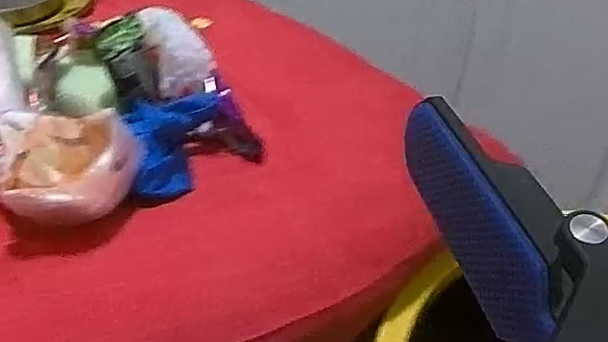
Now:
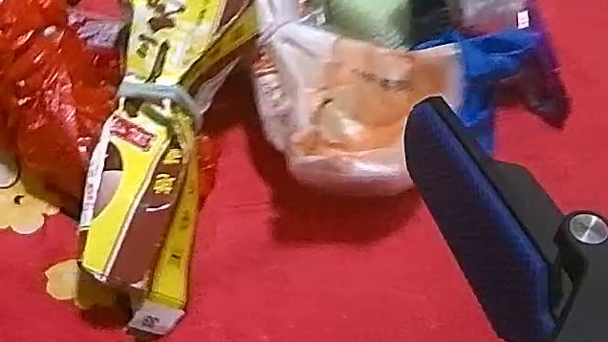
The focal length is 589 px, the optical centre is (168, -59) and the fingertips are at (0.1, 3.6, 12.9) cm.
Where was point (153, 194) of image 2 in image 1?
out of view
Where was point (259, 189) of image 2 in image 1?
[3, 226]
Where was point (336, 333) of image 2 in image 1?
[58, 313]
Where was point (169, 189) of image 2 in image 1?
out of view
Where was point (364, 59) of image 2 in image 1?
[53, 127]
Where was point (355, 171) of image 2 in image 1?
[44, 200]
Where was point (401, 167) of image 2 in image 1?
[84, 197]
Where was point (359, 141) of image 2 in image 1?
[50, 180]
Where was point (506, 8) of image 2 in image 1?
[192, 78]
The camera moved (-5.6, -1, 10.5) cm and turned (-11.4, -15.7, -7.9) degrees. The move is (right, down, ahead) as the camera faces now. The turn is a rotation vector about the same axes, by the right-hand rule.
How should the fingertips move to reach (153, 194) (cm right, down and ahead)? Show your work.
Match in image 1: out of view, so can't triangulate
Estimated depth ~ 16.6 cm
Right of the camera ~ -0.4 cm
Down from the camera ~ 7.7 cm
Offset = (right, down, depth) - fingertips = (-0.4, 7.7, 16.6) - (0.1, 3.6, 12.9) = (-0.5, 4.1, 3.7) cm
Between the fingers? no
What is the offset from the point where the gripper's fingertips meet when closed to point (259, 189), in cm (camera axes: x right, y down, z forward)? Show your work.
Match in image 1: (3, 226)
Lens distortion: too large to triangulate
Estimated depth ~ 20.5 cm
Right of the camera ~ 3.4 cm
Down from the camera ~ 9.3 cm
Offset = (right, down, depth) - fingertips = (3.4, 9.3, 20.5) - (0.1, 3.6, 12.9) = (3.3, 5.7, 7.6) cm
Between the fingers? no
